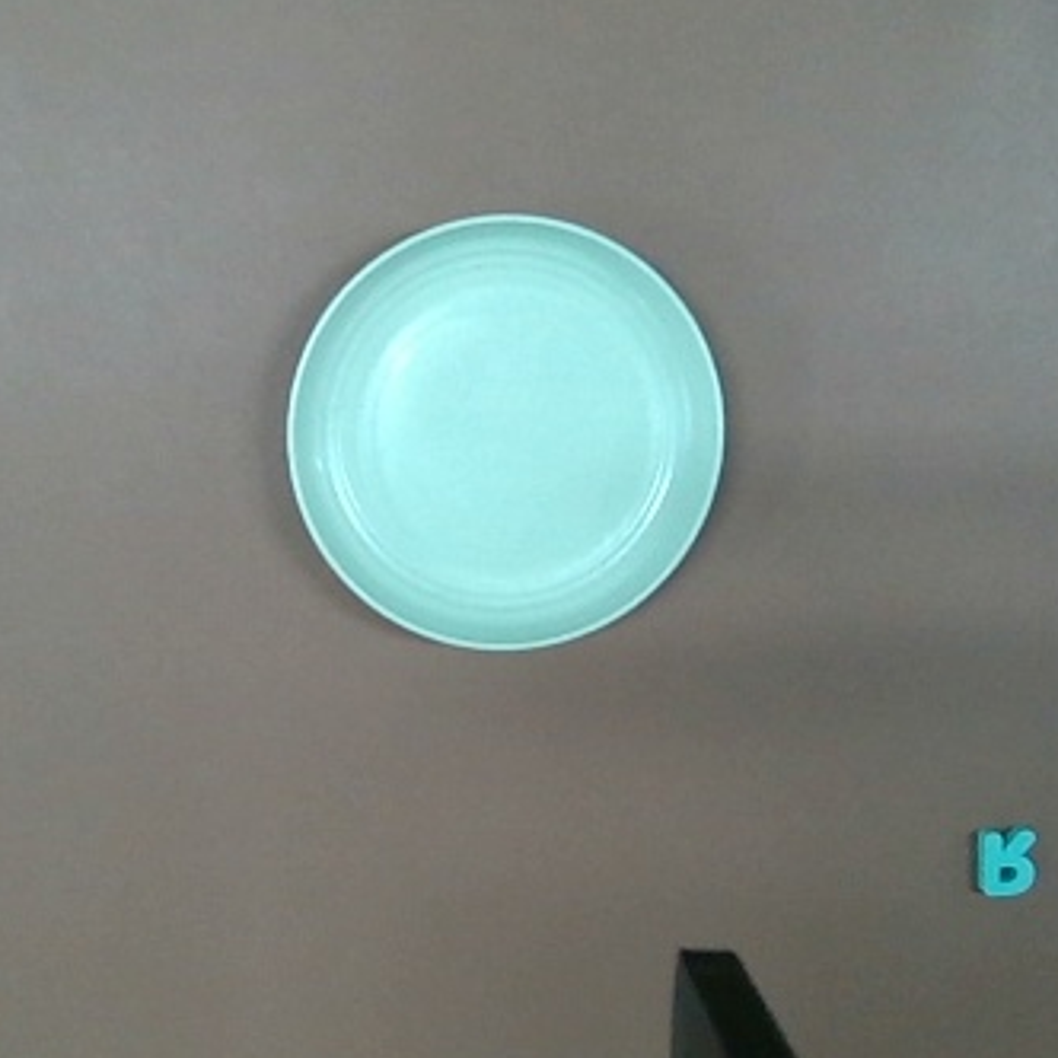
Q: With respect to the teal letter at 1005,871, is the mint green plate at 501,415 on the right or the left as seen in the photo?
1: right
2: left
A: 2: left
Q: Should the mint green plate at 501,415 go down or up in the frame in order to reach the teal letter at 1005,871?
1: up
2: down
A: 2: down
Q: is the mint green plate at 501,415 less than 100 millimeters across
1: Yes
2: No
A: 2: No
